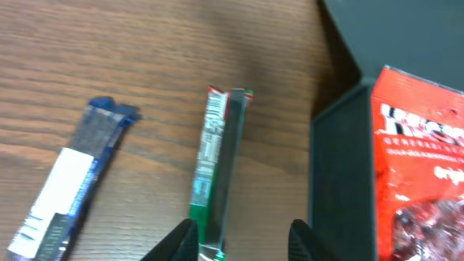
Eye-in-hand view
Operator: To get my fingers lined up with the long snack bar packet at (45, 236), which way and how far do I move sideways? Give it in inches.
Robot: left: 5.0in
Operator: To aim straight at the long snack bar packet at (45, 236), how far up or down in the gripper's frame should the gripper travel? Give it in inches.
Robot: down: 2.1in
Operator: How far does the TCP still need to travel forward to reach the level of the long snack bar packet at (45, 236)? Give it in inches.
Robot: 1.9in
